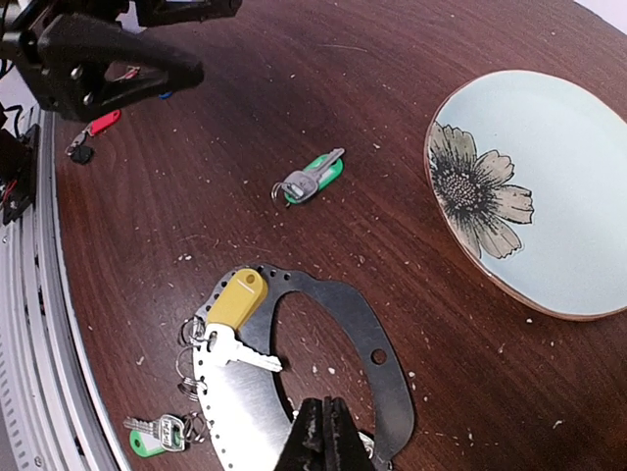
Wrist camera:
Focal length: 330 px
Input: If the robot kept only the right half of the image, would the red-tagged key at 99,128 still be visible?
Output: No
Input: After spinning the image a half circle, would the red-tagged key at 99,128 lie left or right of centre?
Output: Right
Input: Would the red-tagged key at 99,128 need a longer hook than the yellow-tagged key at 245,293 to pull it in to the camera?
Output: Yes
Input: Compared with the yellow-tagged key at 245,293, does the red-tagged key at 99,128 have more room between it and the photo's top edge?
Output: No
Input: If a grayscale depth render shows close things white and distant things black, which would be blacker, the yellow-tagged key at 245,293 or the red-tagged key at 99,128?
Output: The red-tagged key
